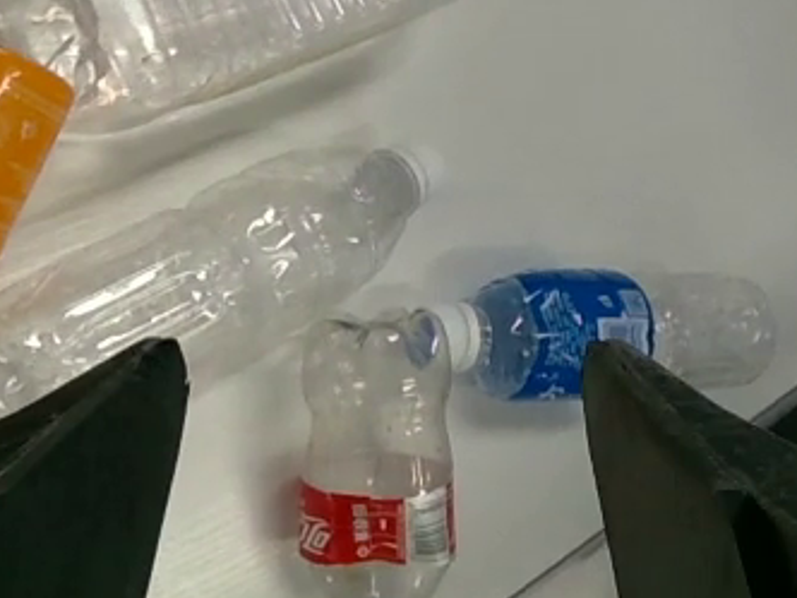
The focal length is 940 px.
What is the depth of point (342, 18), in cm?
38.2
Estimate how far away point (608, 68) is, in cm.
54.4
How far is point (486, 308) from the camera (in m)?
0.432
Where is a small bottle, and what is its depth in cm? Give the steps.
Position in the image: (375, 493)
Edge pixels: (301, 506), (452, 506)
Apparent size = 452 - 301 = 151 px
Real size ≈ 6.1 cm
Distance = focal length × real size / apparent size = 940 × 6.1 / 151 = 38.0 cm
